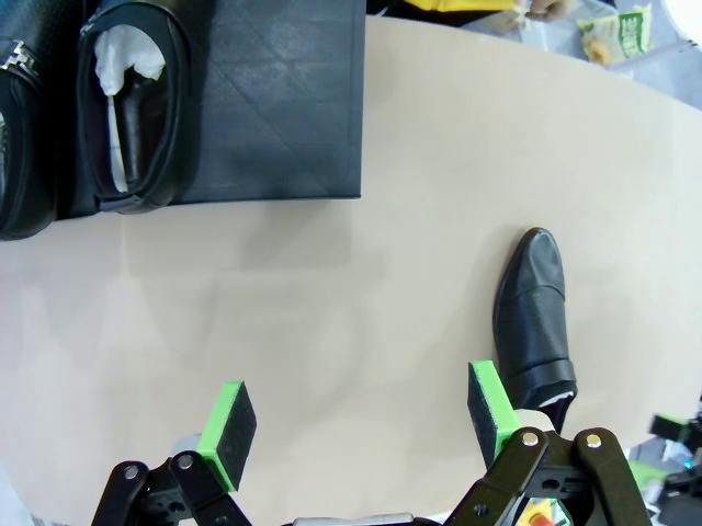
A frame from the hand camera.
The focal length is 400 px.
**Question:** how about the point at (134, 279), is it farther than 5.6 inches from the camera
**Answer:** yep

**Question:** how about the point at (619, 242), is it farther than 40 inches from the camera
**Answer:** nope

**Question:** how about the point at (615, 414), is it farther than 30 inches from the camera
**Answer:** nope

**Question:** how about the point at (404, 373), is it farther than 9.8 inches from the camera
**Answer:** yep

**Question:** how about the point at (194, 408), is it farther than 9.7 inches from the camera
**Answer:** yep

